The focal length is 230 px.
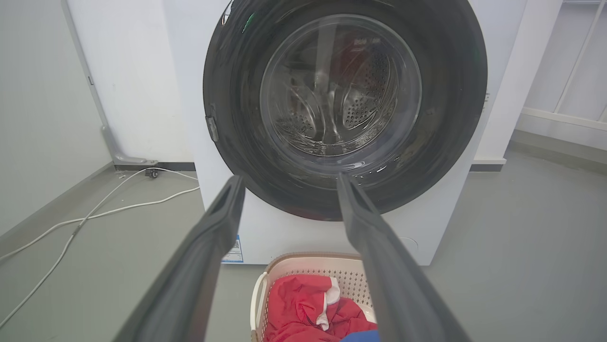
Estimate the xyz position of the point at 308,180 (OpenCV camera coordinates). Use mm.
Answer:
(14, 36, 500)

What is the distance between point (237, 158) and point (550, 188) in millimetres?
1409

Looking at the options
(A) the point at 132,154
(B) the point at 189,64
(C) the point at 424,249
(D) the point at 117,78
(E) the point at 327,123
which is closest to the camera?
(B) the point at 189,64

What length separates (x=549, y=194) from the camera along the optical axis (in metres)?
0.986

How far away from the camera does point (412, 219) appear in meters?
0.572

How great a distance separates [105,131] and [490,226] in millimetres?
1691

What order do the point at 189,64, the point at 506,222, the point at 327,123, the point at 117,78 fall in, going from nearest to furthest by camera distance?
1. the point at 189,64
2. the point at 327,123
3. the point at 506,222
4. the point at 117,78

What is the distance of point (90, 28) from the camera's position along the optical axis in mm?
896

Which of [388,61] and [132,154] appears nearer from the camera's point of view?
[388,61]

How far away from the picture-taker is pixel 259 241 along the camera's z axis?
61.3 centimetres

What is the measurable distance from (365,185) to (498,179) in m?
1.035

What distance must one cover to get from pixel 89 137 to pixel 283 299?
1130 millimetres

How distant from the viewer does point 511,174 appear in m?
1.136

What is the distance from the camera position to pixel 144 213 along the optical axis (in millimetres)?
915

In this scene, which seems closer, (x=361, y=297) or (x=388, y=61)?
(x=388, y=61)

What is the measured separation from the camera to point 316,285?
51.6 cm

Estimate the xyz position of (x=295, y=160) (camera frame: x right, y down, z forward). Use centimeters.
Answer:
(-1.3, -0.7, 51.7)

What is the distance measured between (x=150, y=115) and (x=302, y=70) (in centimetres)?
94.1

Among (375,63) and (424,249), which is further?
(424,249)

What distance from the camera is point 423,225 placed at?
0.582 m

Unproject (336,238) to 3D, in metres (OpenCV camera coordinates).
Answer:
(0.092, 0.195, 0.605)

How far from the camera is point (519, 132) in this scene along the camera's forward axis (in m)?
1.423

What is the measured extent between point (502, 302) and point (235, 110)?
81.7 centimetres
